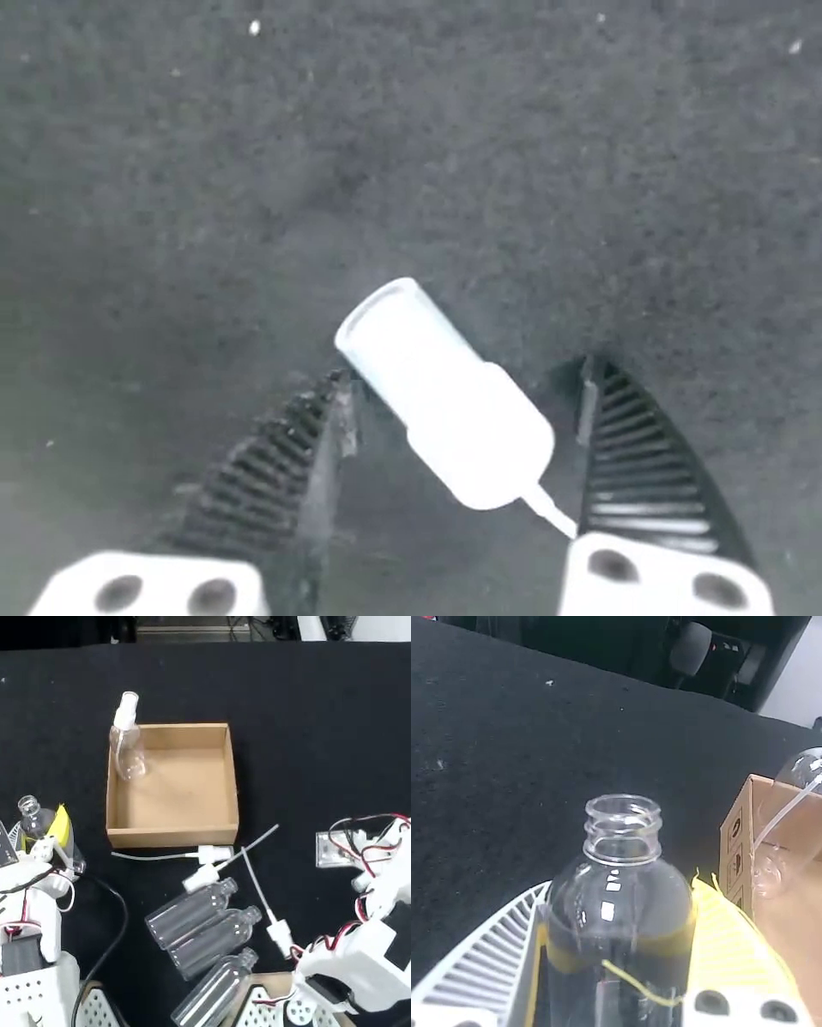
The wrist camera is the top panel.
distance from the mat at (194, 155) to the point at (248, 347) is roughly 4.0 cm
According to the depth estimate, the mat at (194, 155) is 10.1 cm from the camera.
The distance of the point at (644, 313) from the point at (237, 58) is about 8.7 cm.
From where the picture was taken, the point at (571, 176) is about 10.1 cm away.
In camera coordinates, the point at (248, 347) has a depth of 12.1 cm.
